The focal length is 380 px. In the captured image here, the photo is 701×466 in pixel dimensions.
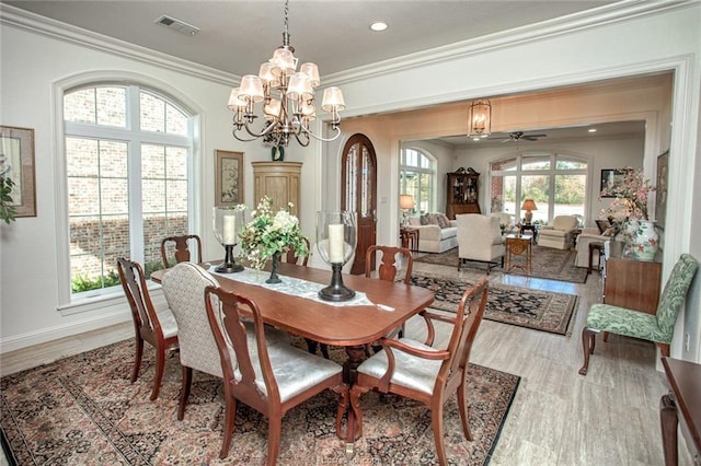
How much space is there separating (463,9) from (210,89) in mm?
3104

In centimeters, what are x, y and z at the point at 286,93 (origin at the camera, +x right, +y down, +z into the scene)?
(-45, -97, 262)

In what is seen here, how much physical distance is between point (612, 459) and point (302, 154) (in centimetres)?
439

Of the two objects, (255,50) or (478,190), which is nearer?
(255,50)

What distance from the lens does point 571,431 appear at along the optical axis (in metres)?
2.21

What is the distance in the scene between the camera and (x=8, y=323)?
3232 mm

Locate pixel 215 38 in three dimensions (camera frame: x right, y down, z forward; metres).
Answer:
(-1.29, -1.85, 3.58)

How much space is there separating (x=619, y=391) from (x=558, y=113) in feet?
13.9

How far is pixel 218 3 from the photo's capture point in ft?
9.45

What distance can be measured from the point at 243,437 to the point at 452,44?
369 centimetres

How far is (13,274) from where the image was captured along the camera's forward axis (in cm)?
325

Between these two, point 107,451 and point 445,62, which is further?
point 445,62

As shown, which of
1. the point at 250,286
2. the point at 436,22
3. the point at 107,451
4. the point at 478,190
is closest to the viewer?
the point at 107,451

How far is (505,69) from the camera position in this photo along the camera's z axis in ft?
11.5

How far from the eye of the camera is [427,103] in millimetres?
3977

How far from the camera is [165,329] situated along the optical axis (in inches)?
98.6

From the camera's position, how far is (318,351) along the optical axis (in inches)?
126

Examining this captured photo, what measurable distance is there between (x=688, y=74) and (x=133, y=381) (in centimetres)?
459

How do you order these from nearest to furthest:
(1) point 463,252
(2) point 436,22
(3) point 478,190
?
(2) point 436,22 → (1) point 463,252 → (3) point 478,190

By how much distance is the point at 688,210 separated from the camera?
276 cm

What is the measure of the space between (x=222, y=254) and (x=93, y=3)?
2915mm

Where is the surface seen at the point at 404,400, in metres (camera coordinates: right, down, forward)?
(0.36, 1.11, 2.48)

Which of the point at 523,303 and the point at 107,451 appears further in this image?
the point at 523,303
